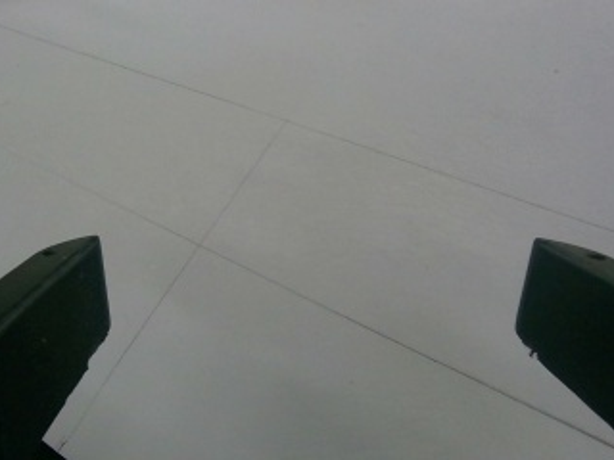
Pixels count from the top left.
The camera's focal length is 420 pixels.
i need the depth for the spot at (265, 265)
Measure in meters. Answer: around 0.206m
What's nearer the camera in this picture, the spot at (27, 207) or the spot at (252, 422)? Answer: the spot at (252, 422)
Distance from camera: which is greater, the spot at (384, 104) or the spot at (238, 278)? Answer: the spot at (384, 104)
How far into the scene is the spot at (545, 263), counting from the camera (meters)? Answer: around 0.088m
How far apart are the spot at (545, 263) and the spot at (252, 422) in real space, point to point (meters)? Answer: around 0.132m
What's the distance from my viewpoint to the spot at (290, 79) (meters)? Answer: around 0.266m
